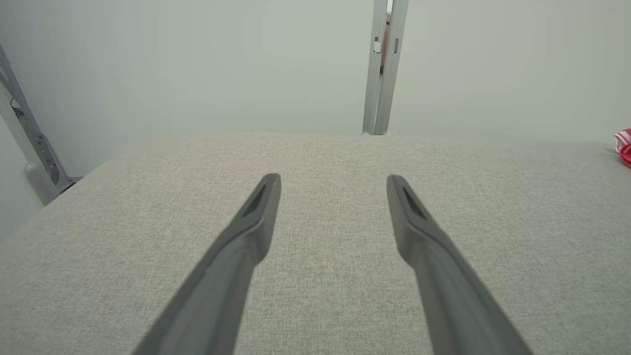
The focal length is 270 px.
What is the true 3D distance from the point at [561, 180] to the point at [136, 207], in centimetres?

Somewhere around 54.3 centimeters.

Where along the depth axis is the point at [113, 73], counting from the camera, in centimetres?

Roughly 71.8 centimeters.

From where this photo was taken, how far away is the point at [84, 109], in centimetres?

I'd estimate 77.7 centimeters.

Tell me which of the point at [250, 319] and the point at [561, 180] is more distant from the lens.

That's the point at [561, 180].

Is the point at [169, 155] at less than 80 centimeters from the camera? Answer yes or no.

Yes

How far apart are the point at [250, 319] and the point at [501, 255] in real space, point to point, in centimetres?

The distance is about 22.9 centimeters.

What's the camera's distance to the point at [136, 207], in centimetres?

It's roughly 30.8 centimeters from the lens.

Depth reading at the point at [501, 255], in centimetres?

Around 24.3 centimeters.

